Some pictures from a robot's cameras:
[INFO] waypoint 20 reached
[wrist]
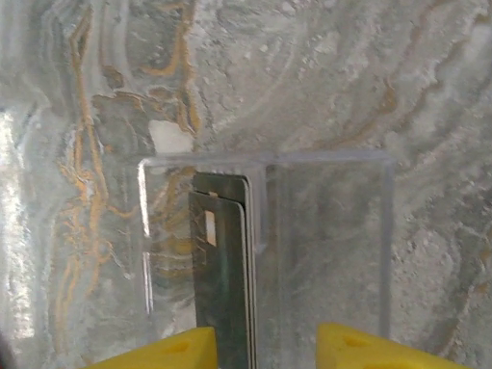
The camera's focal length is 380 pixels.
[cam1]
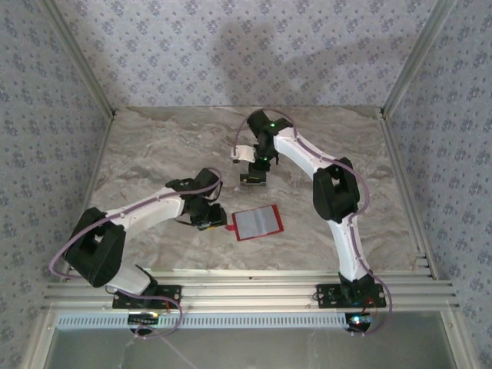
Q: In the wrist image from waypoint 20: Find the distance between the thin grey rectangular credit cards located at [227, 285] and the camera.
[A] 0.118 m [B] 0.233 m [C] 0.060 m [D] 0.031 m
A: [A]
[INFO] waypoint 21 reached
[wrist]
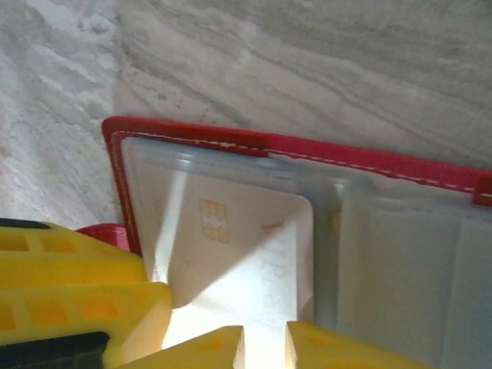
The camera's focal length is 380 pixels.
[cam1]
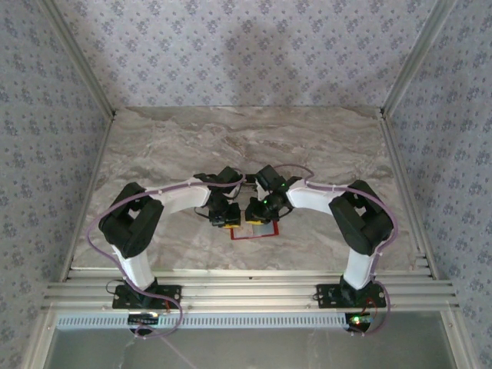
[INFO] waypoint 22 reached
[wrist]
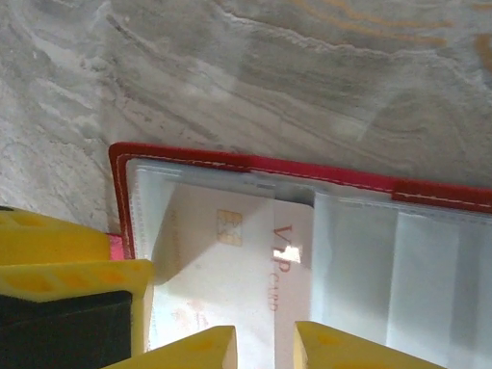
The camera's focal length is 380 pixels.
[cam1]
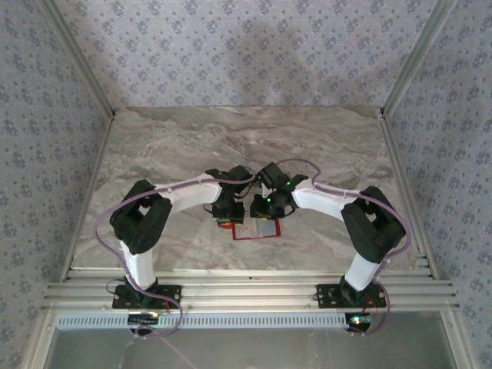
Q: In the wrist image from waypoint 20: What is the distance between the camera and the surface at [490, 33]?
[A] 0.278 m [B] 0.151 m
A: [B]
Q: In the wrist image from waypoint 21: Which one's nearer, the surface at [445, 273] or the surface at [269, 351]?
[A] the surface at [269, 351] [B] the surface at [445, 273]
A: [B]
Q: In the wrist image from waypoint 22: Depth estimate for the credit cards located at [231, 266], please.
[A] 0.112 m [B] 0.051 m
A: [A]
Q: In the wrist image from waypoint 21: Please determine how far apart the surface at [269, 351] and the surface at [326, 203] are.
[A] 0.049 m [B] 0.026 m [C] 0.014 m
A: [A]
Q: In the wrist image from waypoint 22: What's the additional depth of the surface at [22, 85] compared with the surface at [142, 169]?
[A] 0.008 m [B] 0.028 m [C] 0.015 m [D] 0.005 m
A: [B]
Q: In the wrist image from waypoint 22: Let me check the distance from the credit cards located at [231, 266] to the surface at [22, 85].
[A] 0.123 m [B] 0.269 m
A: [A]
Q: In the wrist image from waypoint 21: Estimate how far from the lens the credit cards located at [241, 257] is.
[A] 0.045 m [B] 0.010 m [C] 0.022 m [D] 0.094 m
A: [D]
